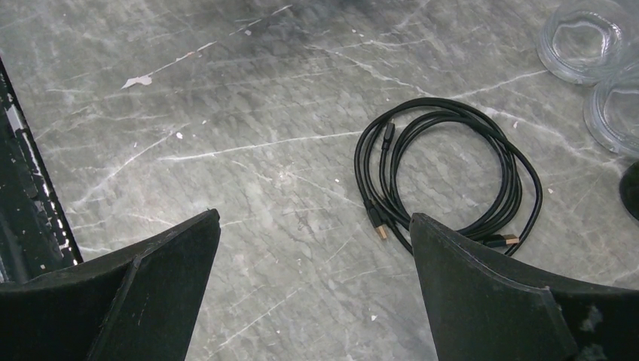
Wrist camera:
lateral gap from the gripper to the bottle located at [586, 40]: right 30.1 centimeters
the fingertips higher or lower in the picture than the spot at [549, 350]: higher
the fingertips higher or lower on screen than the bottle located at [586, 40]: lower
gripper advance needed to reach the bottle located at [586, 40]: 27.6 centimeters
